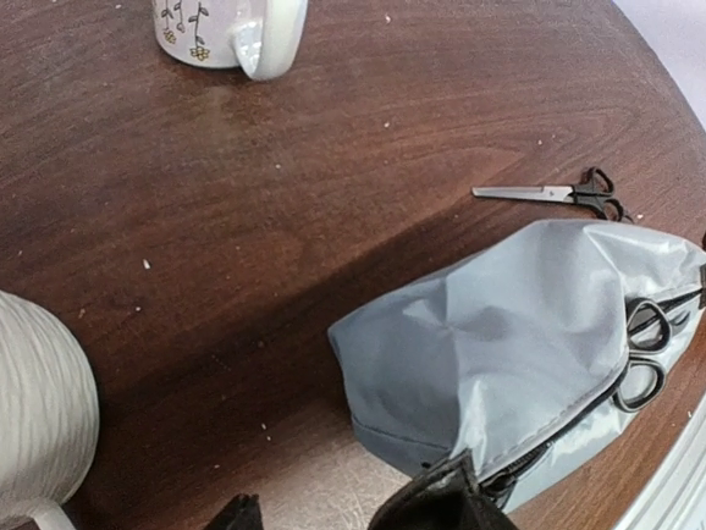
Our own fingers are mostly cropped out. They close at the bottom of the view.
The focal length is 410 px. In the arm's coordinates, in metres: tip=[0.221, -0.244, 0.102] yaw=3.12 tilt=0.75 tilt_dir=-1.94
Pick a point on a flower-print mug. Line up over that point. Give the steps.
Flower-print mug: at (218, 43)
Spot straight below the gripper: (362, 517)
Error right in the picture ≈ -0.065 m
Error up in the picture ≈ 0.212 m
Picture right, in the arm's axes = (cos(yaw), sin(yaw)) = (cos(3.12), sin(3.12)) = (-1.000, 0.022)
Picture up, in the arm's axes = (-sin(yaw), cos(yaw)) = (-0.022, -1.000)
Move = error right × picture right + error up × picture up = -0.065 × (-1.000, 0.022) + 0.212 × (-0.022, -1.000) = (0.060, -0.213) m
New position = tip + move = (0.221, -0.244) + (0.060, -0.213) = (0.281, -0.457) m
Length of the move = √(0.060² + (-0.213)²) = 0.221 m
Lined up already (within 0.02 m)? 0.221 ≥ 0.02, so no
